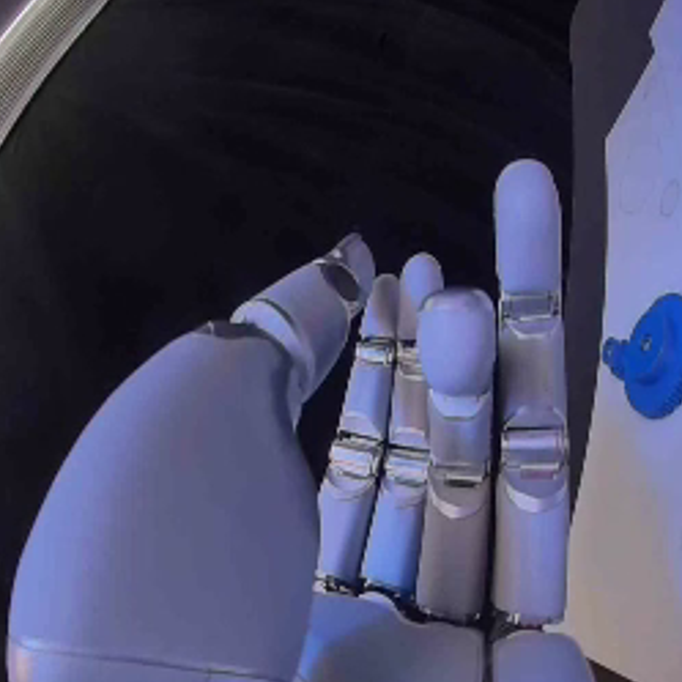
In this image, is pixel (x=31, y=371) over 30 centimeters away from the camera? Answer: yep
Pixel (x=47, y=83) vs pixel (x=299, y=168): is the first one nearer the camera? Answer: nope
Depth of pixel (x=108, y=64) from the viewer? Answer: 88.6 centimeters
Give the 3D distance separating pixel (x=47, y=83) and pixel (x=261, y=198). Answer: 103.1 centimeters
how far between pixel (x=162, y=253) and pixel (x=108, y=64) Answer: 69.8 centimeters
